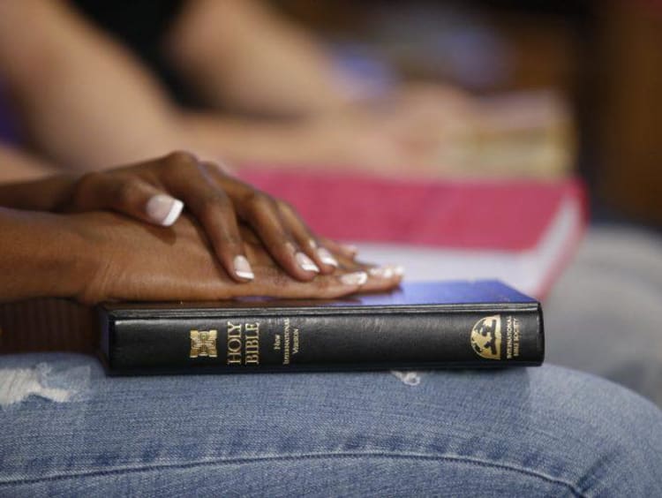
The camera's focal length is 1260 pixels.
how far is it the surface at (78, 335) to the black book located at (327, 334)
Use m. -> About 0.160m.
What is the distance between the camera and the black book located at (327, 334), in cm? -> About 54.0cm.
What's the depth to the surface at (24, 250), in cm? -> About 53.3cm.
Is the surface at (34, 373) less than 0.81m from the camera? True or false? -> True.
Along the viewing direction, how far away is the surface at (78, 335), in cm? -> About 63.8cm.
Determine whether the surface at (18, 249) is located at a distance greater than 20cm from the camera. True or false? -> True.
